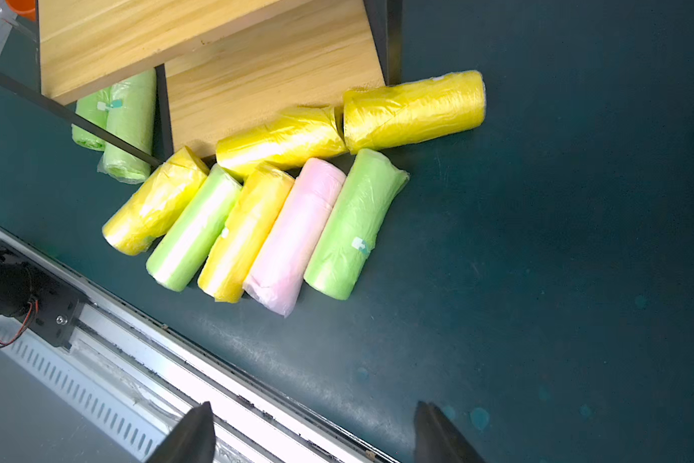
If a loop walks image rows from top to bottom, which of the outer pink roll @ (275, 277) or the yellow roll @ (415, 112) does it hit last?

the outer pink roll

Which horizontal direction in the camera image points from the yellow roll @ (415, 112) toward the outer pink roll @ (275, 277): right or left?

left

In the camera's image, would moving the outer pink roll @ (275, 277) straight to the right head it toward the yellow roll @ (415, 112)?

yes

